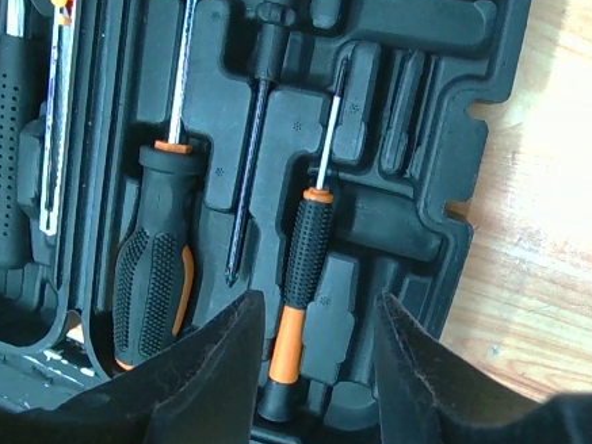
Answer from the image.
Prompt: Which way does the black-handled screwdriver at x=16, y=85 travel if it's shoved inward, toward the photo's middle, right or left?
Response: right

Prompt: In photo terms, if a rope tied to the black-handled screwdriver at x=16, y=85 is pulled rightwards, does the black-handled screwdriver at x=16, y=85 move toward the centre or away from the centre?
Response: toward the centre

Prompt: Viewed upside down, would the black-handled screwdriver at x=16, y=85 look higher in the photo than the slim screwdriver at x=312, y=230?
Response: no

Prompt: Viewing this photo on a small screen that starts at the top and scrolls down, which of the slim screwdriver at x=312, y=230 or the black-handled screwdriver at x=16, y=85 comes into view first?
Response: the black-handled screwdriver

